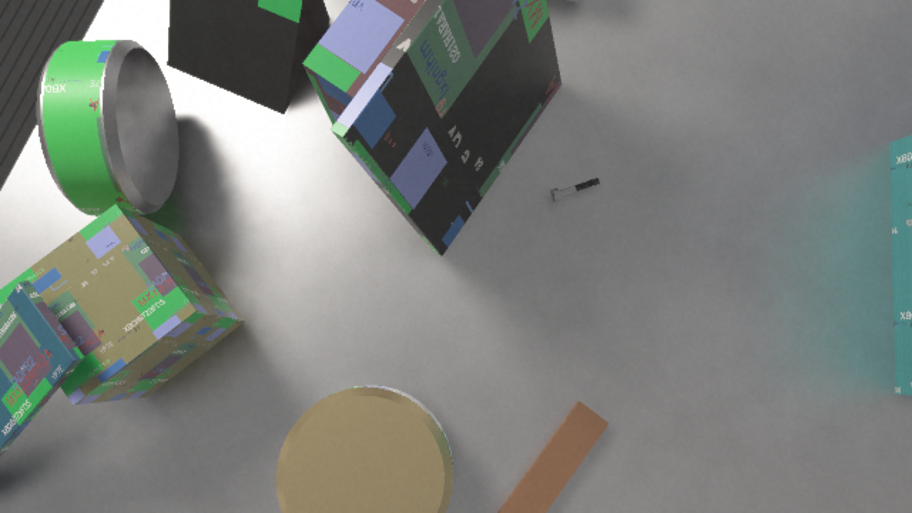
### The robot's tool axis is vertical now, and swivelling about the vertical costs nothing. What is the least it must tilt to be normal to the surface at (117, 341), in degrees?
0 deg.

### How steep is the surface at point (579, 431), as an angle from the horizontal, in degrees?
0 deg.

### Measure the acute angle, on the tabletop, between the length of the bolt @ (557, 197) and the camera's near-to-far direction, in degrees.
67 deg.

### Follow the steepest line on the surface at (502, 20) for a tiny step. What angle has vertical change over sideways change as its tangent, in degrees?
73 deg.

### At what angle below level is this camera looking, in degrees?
82 deg.

